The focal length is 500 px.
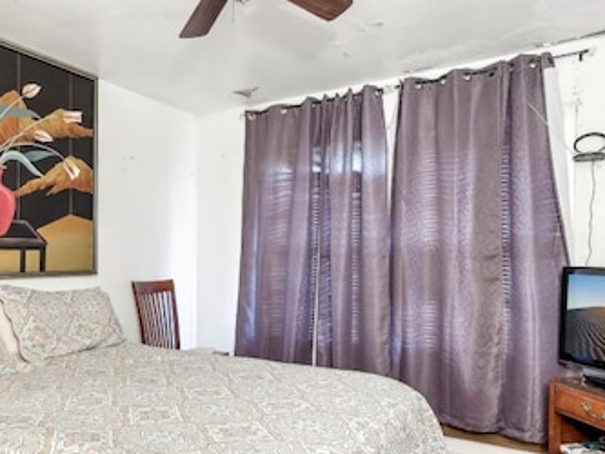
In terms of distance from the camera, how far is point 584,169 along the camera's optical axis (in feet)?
9.86

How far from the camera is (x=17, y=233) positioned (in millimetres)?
2626

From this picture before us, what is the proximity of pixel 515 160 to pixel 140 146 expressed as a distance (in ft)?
8.11

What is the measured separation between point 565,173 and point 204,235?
2.56 meters

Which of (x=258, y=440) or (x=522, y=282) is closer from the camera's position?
(x=258, y=440)

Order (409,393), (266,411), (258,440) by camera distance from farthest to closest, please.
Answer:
(409,393) → (266,411) → (258,440)

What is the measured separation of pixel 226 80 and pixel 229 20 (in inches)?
34.2

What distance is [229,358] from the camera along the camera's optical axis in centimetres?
247

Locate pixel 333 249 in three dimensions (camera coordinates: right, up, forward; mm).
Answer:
(190, -161, 3442)

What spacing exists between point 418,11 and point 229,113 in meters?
1.90

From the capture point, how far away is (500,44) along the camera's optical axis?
3043mm

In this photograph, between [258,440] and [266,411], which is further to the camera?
[266,411]

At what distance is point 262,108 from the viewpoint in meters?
3.93

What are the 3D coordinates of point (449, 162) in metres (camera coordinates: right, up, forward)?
(0.87, 0.38, 3.19)

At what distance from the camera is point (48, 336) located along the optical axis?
236 cm

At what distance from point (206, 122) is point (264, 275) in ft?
4.69

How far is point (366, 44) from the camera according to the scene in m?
2.93

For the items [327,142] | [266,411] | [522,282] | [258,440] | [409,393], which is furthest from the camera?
[327,142]

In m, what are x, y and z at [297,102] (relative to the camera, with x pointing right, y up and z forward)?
(-0.07, 0.93, 3.80)

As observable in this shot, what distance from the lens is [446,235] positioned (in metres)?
3.16

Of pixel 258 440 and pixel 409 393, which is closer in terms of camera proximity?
pixel 258 440

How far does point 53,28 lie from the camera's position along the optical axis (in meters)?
2.51

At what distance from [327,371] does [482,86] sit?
6.49ft
